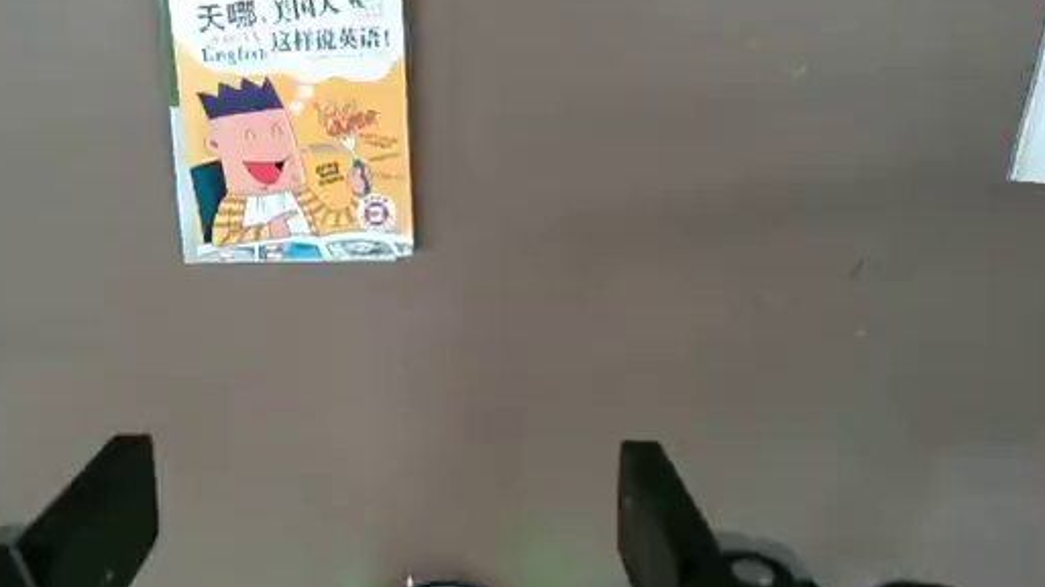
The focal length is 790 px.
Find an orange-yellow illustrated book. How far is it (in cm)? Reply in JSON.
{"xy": [290, 102], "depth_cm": 59.4}
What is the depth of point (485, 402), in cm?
67.4
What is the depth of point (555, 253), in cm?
64.6
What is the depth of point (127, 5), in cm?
60.7
